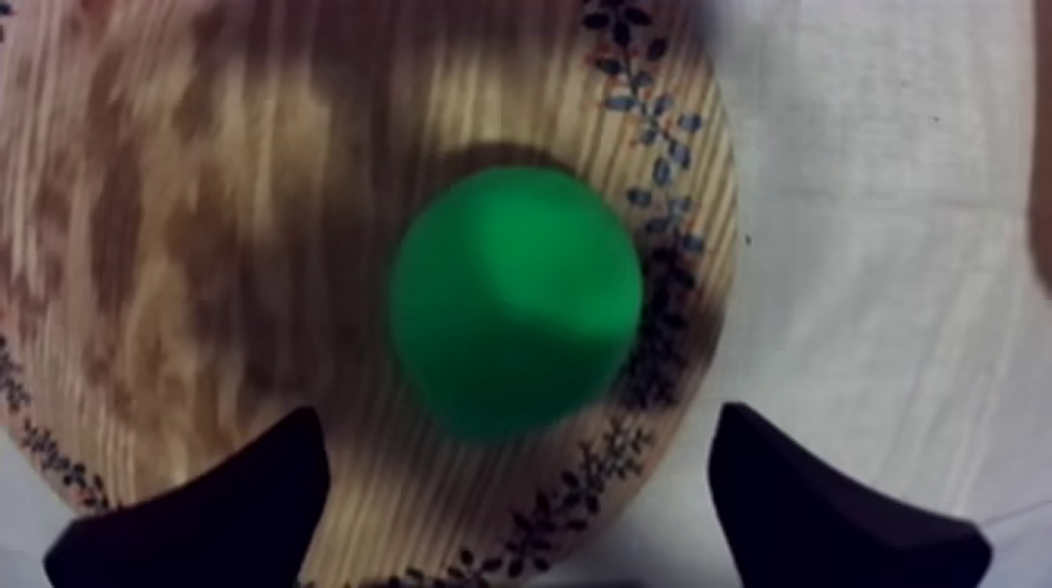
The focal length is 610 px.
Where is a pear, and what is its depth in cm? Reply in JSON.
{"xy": [514, 301], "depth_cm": 12.5}
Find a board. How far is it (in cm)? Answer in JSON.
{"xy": [188, 235], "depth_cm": 17.1}
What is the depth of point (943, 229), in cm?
19.1
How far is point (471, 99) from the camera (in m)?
0.164
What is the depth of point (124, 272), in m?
0.172
